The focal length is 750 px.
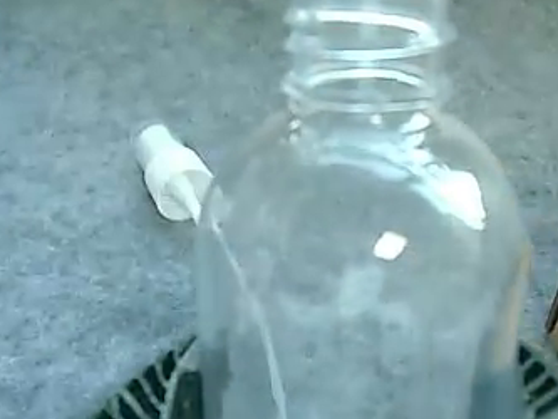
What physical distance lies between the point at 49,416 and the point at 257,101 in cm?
16.3

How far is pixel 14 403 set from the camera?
229 millimetres

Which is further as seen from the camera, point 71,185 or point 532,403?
point 71,185

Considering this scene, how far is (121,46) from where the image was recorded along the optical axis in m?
0.37

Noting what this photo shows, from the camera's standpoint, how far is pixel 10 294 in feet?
0.85

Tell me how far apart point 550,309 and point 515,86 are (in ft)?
0.44

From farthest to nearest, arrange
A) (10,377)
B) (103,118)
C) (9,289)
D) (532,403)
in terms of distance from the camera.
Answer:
(103,118) → (9,289) → (10,377) → (532,403)

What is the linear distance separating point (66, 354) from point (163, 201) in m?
0.06

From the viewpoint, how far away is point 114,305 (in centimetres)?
25.4

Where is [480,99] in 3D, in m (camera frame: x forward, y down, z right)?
(0.326, -0.048, 0.087)

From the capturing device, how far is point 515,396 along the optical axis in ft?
0.35

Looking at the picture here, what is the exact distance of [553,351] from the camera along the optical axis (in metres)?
0.23

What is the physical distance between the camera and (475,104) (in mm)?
324

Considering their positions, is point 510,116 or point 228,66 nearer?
point 510,116

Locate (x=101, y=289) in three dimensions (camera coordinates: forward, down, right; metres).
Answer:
(0.259, 0.027, -0.060)

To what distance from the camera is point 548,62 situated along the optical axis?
34.4 centimetres

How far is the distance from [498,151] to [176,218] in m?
0.13

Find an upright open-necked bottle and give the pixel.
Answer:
(359, 253)
